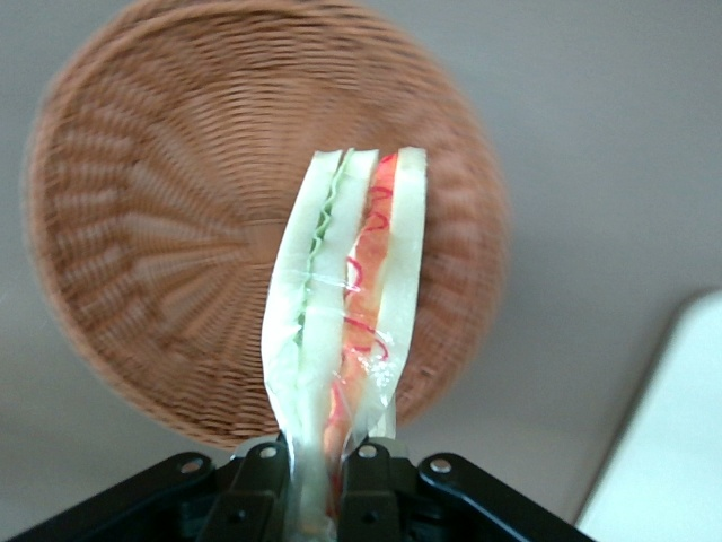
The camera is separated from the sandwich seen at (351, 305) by 14 cm.
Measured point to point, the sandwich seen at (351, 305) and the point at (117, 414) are 33 cm apart.
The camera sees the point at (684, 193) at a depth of 29 cm.
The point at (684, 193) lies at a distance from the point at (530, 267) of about 11 cm.
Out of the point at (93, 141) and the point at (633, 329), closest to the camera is the point at (93, 141).
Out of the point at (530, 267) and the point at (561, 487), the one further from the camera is the point at (561, 487).
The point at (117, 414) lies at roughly 37 cm from the camera.
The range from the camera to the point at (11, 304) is 35 cm.
